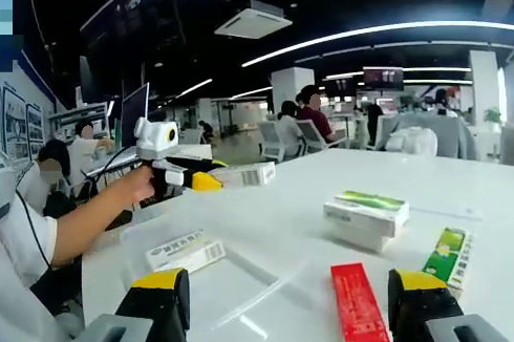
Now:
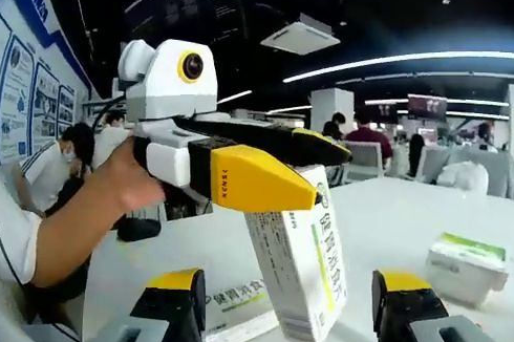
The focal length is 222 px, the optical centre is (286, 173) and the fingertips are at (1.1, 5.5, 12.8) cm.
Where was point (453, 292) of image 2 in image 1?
[351, 238]
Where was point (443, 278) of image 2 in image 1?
[337, 226]
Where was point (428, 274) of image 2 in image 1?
[325, 223]
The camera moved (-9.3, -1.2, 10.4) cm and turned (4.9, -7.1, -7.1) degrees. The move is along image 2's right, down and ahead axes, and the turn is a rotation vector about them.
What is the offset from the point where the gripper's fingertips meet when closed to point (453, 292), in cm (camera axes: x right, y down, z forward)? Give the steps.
Match in image 1: (351, 238)
Lens distortion: too large to triangulate
Estimated depth ≈ 19.8 cm
Right of the camera ≈ 22.0 cm
Down from the camera ≈ 15.6 cm
From the fingertips = (right, down, depth) - fingertips = (22.0, 15.6, 19.8) - (1.1, 5.5, 12.8) = (20.9, 10.1, 7.0) cm
Is that point where the fingertips would close? no
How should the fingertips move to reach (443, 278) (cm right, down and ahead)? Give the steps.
Match in image 1: (337, 226)
Lens distortion: too large to triangulate
Estimated depth ≈ 21.3 cm
Right of the camera ≈ 20.5 cm
Down from the camera ≈ 13.8 cm
From the fingertips = (right, down, depth) - fingertips = (20.5, 13.8, 21.3) - (1.1, 5.5, 12.8) = (19.4, 8.3, 8.5) cm
Is that point where the fingertips would close? no
